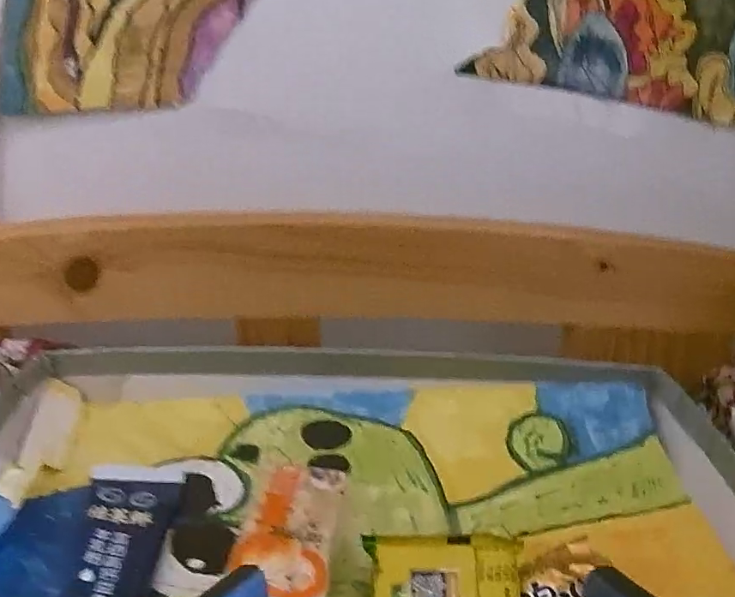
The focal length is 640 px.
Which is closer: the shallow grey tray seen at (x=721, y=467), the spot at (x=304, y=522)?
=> The spot at (x=304, y=522)
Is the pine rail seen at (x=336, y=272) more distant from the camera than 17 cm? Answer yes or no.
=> Yes
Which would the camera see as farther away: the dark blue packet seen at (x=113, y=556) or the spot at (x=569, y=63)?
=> The spot at (x=569, y=63)
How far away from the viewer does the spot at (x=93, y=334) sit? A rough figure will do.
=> 32 cm
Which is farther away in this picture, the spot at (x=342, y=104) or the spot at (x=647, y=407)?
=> The spot at (x=342, y=104)
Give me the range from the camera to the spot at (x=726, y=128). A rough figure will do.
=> 40 cm
